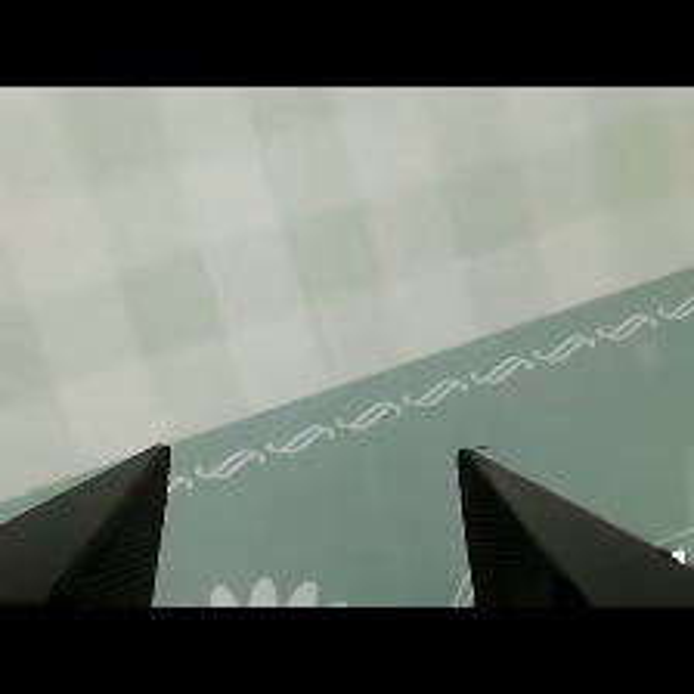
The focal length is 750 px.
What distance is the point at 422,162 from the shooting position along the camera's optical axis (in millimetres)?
349

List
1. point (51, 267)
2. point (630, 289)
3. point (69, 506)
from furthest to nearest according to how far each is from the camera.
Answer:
1. point (630, 289)
2. point (51, 267)
3. point (69, 506)

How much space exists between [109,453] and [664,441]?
277mm

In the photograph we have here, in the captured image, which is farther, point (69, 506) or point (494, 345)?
point (494, 345)

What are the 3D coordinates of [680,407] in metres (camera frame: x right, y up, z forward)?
(0.185, -0.025, 0.386)

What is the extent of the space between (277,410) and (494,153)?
0.16 m

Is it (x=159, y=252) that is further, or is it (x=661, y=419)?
(x=661, y=419)

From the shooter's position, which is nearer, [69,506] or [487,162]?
[69,506]

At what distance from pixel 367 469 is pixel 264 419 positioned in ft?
0.18

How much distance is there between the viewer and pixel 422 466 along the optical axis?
362 mm

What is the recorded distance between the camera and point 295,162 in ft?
1.11

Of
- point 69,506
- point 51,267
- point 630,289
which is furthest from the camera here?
point 630,289

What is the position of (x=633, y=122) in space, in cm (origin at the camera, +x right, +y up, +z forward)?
(15.3, 11.7, 36.8)

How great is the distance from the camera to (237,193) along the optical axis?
33.4 cm

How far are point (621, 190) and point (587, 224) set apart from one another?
0.081 ft

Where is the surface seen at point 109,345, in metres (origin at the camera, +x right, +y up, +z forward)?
(-0.094, 0.006, 0.329)

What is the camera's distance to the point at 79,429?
330 mm

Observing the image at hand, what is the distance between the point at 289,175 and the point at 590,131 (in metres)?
0.15

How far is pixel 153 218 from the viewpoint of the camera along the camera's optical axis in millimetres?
328

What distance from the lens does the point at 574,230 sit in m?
0.37

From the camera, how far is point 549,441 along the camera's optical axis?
1.224 ft

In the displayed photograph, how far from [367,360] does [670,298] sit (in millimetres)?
162

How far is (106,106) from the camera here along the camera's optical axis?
319 millimetres
